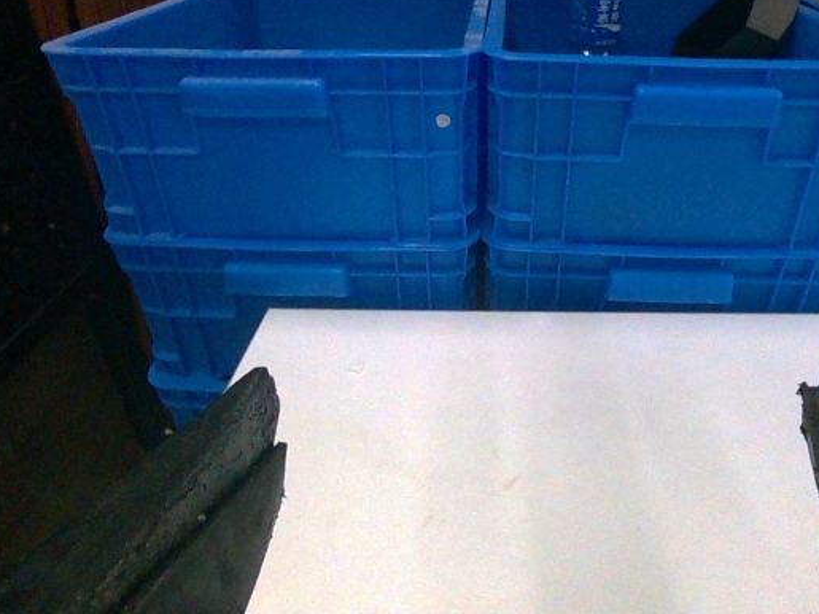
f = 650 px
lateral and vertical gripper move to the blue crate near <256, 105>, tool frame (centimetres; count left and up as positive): +17, -8
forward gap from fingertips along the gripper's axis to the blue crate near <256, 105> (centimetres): 37
